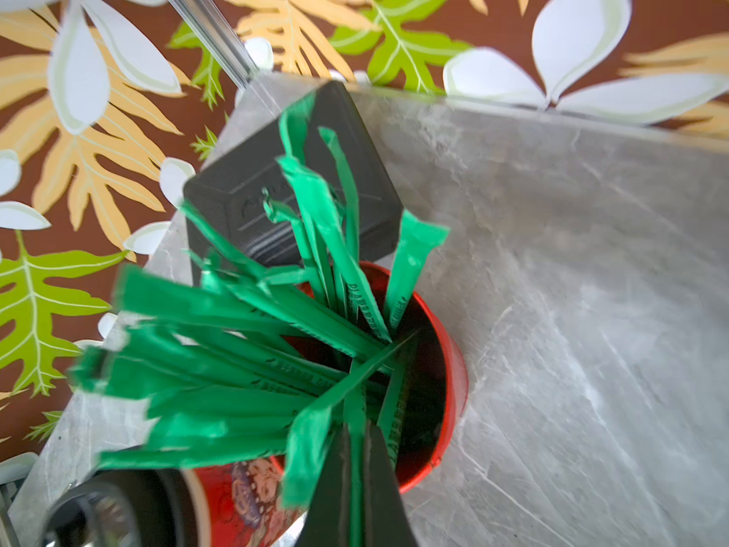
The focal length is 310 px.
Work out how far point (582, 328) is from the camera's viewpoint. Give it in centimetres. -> In camera coordinates, point (582, 328) has a depth of 25.4 centimetres.
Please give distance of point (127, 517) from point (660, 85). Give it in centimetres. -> Point (127, 517) and point (660, 85) are 44.5 centimetres apart.
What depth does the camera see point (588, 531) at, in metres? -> The estimated depth of point (588, 531) from the camera is 0.220 metres.
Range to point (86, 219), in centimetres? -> From where the picture was taken, point (86, 219) is about 41.4 centimetres away.
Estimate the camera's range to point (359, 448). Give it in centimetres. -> The estimated depth of point (359, 448) from the camera is 8.5 centimetres.
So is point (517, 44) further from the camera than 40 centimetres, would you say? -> no
